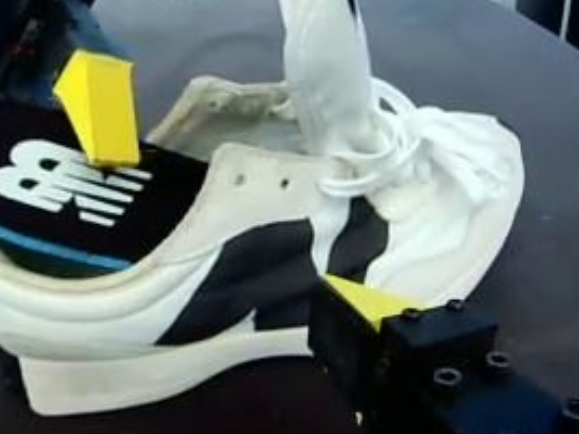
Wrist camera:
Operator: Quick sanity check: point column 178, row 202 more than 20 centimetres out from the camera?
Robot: no
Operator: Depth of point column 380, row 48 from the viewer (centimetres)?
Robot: Its depth is about 43.6 centimetres.
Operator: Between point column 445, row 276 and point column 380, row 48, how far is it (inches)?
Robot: Roughly 12.5 inches.
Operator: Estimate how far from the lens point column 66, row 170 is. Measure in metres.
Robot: It's about 0.141 metres away.
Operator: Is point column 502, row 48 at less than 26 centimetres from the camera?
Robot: no
